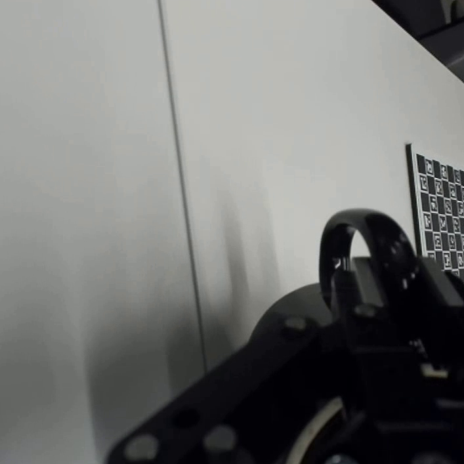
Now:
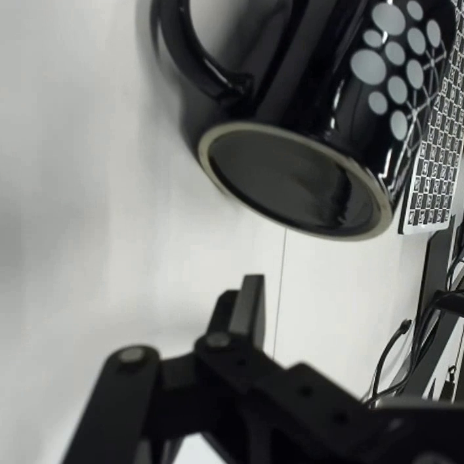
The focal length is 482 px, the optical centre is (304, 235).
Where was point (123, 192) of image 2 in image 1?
out of view
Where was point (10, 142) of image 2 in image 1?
out of view
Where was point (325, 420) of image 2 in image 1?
on the gripper
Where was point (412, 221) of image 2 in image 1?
hidden
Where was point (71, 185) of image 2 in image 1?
out of view
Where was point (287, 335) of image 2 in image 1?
out of view
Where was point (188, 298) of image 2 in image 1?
out of view
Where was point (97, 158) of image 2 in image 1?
out of view
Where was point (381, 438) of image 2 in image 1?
on the gripper
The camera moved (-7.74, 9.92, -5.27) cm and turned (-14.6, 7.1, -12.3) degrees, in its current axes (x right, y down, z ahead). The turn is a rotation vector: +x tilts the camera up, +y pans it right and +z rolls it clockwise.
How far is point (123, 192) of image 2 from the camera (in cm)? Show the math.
In image 1: out of view, so can't triangulate
Estimated depth ≈ 17.4 cm
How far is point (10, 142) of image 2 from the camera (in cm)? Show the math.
In image 1: out of view, so can't triangulate
Estimated depth ≈ 13.4 cm
